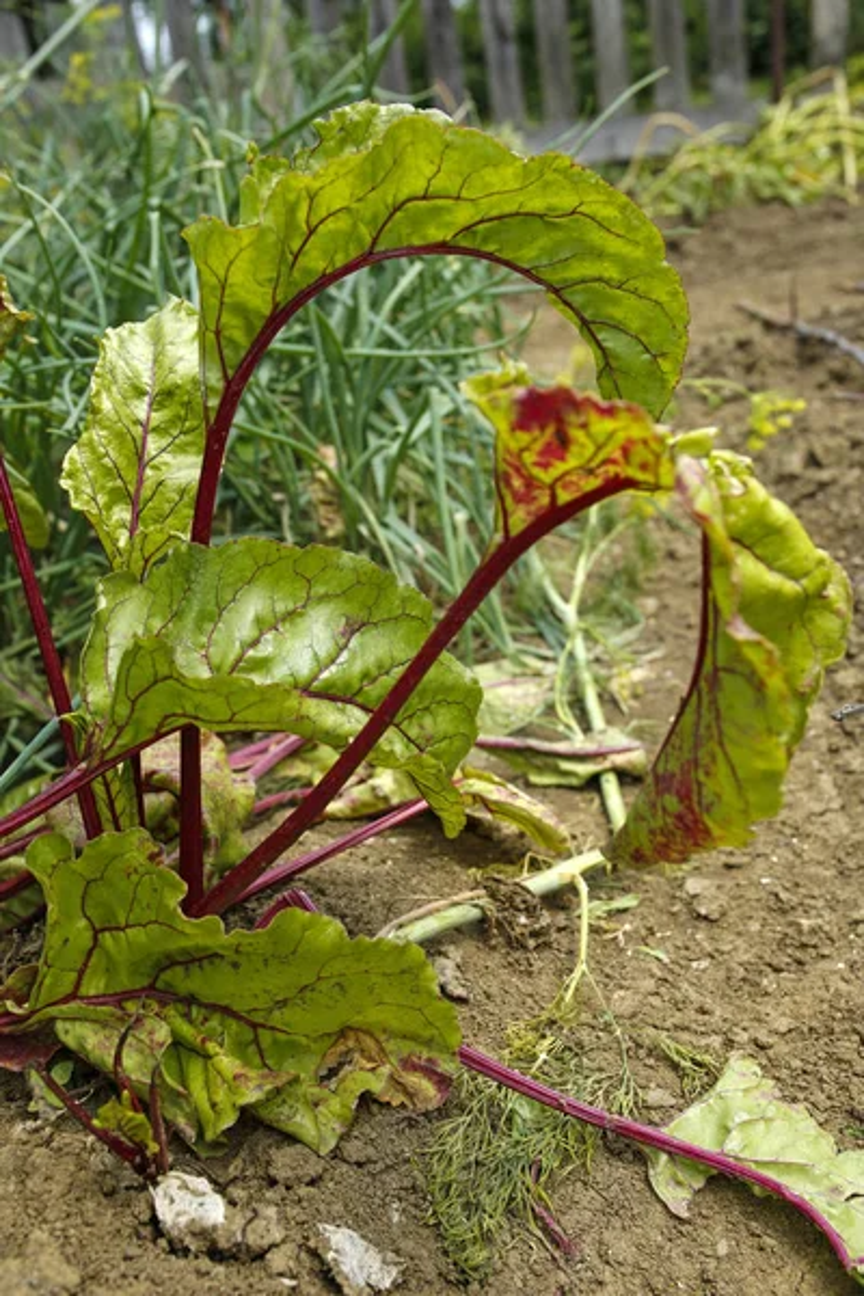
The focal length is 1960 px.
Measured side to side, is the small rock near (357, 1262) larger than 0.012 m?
yes

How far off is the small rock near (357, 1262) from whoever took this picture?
0.802 m

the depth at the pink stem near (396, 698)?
0.797 m

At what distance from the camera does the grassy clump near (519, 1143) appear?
0.859 m

